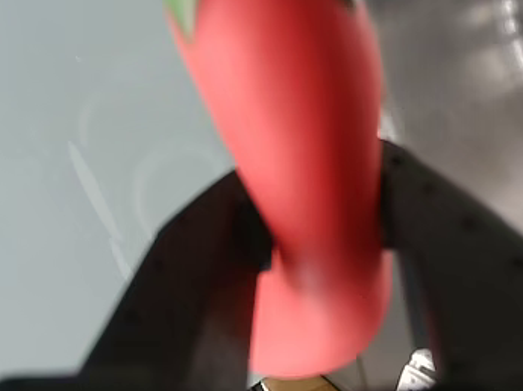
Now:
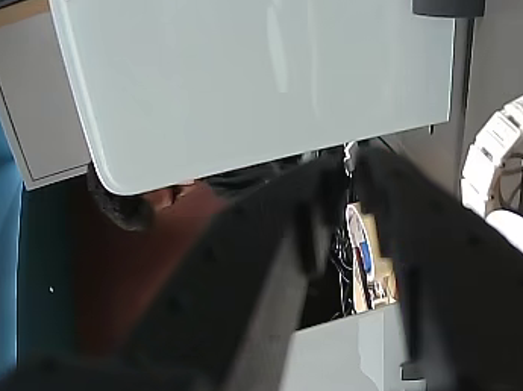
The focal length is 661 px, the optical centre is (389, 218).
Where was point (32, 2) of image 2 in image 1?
out of view
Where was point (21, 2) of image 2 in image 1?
out of view
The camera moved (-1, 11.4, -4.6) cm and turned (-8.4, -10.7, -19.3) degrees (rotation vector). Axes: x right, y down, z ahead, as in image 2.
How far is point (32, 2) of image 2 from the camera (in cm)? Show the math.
In image 1: out of view, so can't triangulate
Depth by eye: about 248.1 cm
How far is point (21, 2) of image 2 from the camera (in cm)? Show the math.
In image 1: out of view, so can't triangulate
Depth by eye: about 245.5 cm
